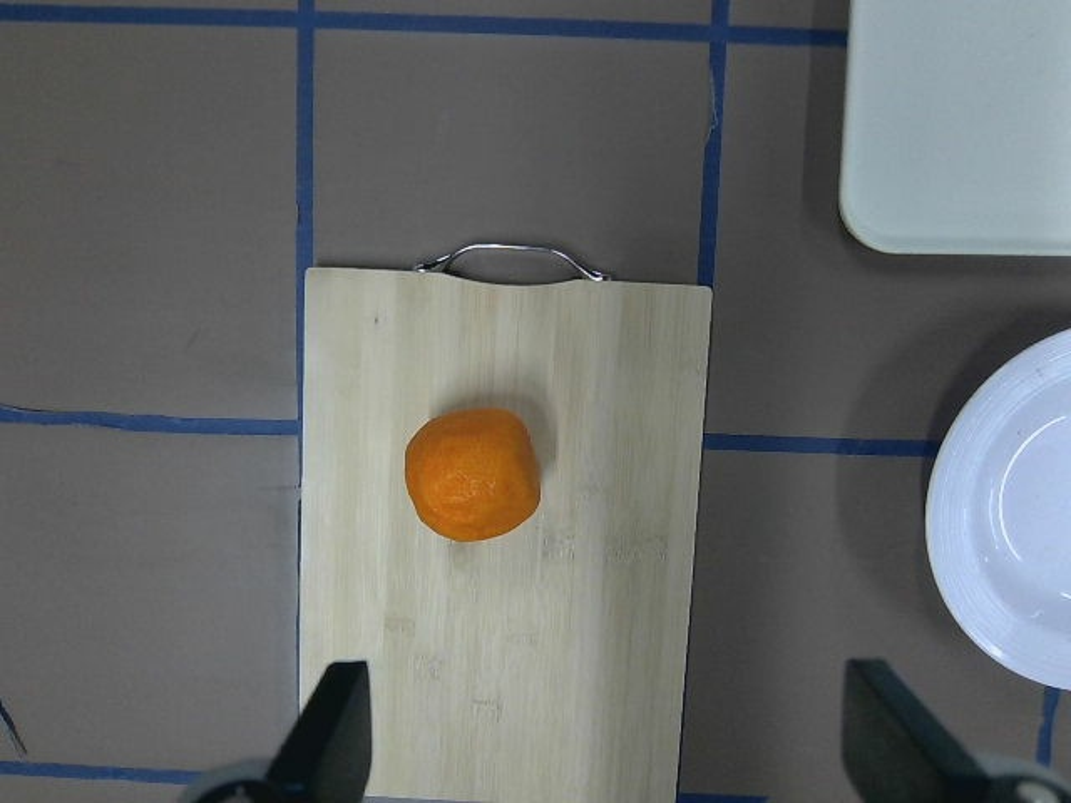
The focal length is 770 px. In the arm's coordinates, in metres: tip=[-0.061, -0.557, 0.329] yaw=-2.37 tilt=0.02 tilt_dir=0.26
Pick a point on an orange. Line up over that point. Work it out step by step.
Orange: pixel (474, 474)
Going straight down, the gripper lands at: (570, 449)
Offset right in the picture ~ -0.052 m
Offset up in the picture ~ -0.004 m
Picture right, in the arm's axes = (cos(yaw), sin(yaw)) = (cos(-2.37), sin(-2.37)) = (-0.717, -0.697)
Picture up, in the arm's axes = (-sin(yaw), cos(yaw)) = (0.697, -0.717)
Move = offset right * picture right + offset up * picture up = -0.052 * (-0.717, -0.697) + (-0.004) * (0.697, -0.717) = (0.034, 0.039) m
New position = tip + move = (-0.061, -0.557) + (0.034, 0.039) = (-0.027, -0.518) m
Length of the move = sqrt(0.034**2 + 0.039**2) = 0.052 m
Already lined up (within 0.02 m)? 0.052 >= 0.02, so no
